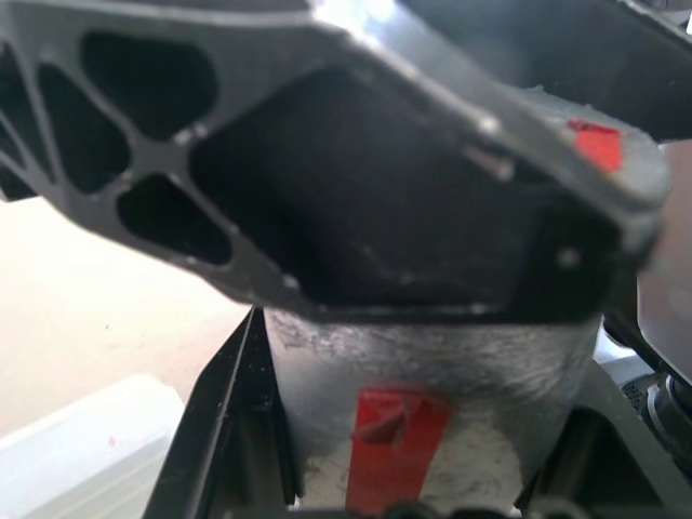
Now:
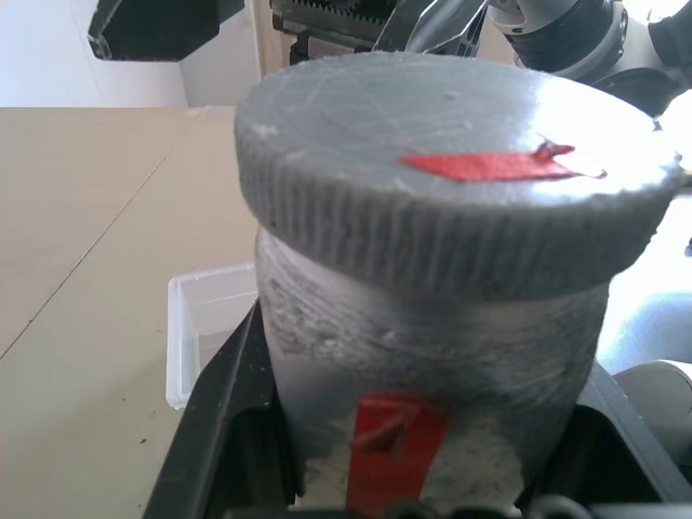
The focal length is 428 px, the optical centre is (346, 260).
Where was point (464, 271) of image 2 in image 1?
moved
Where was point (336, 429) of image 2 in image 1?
moved
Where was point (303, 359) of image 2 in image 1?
moved
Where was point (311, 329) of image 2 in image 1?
moved
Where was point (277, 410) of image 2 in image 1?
on the gripper
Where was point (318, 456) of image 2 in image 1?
on the gripper
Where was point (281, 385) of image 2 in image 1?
on the gripper
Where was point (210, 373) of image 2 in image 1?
on the gripper
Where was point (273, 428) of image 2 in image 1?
on the gripper
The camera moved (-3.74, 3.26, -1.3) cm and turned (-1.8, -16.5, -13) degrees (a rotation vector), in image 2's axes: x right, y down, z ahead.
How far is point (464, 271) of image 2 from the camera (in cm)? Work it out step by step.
Match in image 1: it moved, so can't triangulate
Depth ~ 5.1 cm
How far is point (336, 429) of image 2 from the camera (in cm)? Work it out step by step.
Match in image 1: it moved, so can't triangulate
Depth ~ 5.8 cm
